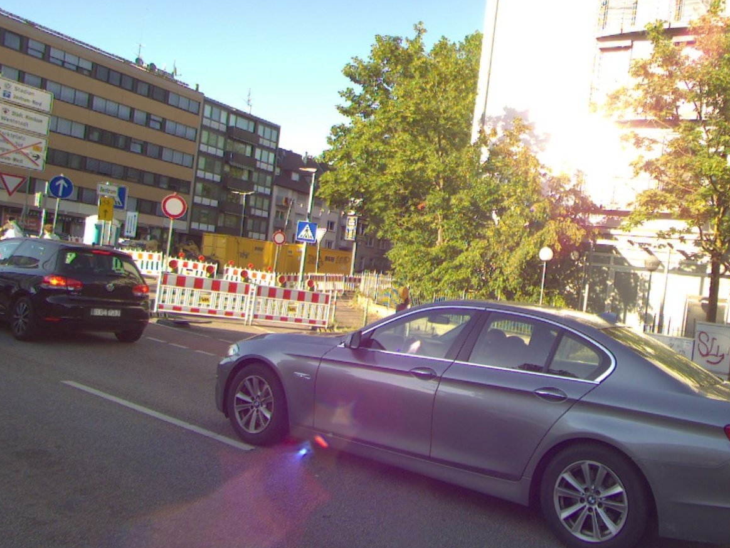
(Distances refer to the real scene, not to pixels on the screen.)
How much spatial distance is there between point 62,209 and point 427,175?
1946 inches

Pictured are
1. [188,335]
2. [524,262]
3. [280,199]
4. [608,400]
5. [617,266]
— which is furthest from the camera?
[280,199]

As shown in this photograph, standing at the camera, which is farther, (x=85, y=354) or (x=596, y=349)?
(x=85, y=354)

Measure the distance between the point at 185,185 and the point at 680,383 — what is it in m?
72.4

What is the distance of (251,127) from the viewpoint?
7902 centimetres

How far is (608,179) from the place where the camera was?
1875 centimetres

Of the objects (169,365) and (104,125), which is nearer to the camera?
(169,365)

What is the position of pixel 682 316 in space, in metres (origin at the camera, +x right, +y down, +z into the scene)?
(9.66, 1.21, 17.62)

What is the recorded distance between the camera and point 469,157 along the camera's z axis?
18.0 m

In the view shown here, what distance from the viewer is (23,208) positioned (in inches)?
2330

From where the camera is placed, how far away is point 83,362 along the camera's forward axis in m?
8.64

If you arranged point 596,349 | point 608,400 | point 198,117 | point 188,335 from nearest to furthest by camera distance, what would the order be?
point 608,400 < point 596,349 < point 188,335 < point 198,117

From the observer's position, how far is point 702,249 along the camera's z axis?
51.4ft

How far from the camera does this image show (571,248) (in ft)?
60.9

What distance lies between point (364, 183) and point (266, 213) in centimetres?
5975

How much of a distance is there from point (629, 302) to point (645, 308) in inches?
20.9

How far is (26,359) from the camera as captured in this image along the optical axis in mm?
8359

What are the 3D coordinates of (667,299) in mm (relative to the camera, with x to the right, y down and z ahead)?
(9297, 730, 17865)

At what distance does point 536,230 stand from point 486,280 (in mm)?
5604

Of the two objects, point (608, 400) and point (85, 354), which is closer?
point (608, 400)

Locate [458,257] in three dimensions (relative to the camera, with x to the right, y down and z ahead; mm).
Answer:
(3008, -504, 19536)

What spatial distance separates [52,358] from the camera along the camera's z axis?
28.3ft

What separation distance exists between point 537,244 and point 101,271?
10.1 metres
